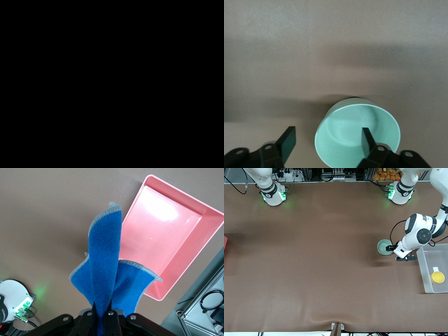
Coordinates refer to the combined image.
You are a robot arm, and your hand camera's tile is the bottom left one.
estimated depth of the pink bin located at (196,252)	406 mm
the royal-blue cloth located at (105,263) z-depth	133 mm
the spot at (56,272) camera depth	589 mm
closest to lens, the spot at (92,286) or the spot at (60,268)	the spot at (92,286)
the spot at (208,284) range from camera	1209 mm
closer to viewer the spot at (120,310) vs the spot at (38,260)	the spot at (120,310)
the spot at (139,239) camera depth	498 mm
